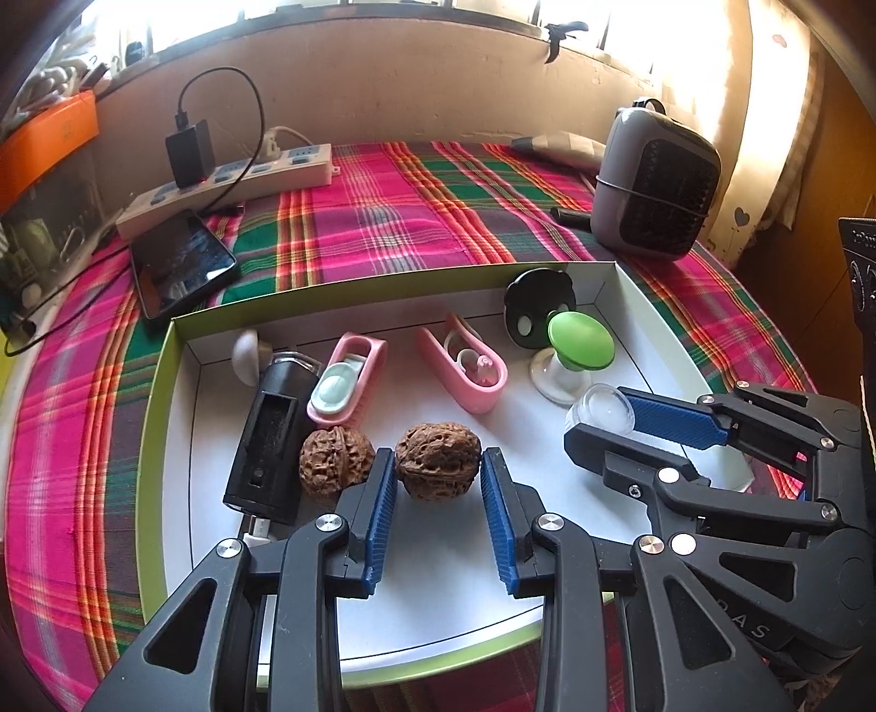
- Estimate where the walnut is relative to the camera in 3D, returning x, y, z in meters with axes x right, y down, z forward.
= (0.000, 0.028, 0.107)
